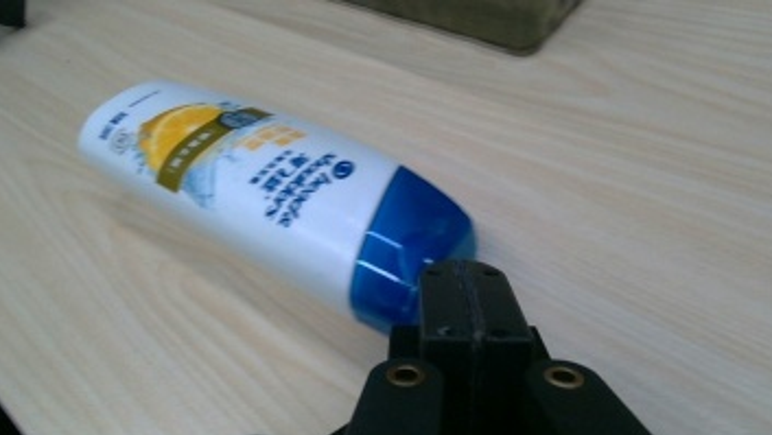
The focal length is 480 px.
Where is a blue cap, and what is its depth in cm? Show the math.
Pixel: (418, 234)
Edges: (369, 322), (445, 196)
Size in the image = sqrt((445 - 369)^2 + (322 - 196)^2) = 147 px
True size ≈ 4.2 cm
Distance = focal length * true size / size in the image = 480 * 4.2 / 147 = 13.7 cm
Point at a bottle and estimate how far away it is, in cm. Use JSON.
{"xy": [324, 213], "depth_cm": 13.8}
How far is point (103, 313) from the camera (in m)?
0.181
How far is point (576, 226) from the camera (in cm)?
17.1
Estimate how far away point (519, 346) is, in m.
0.074
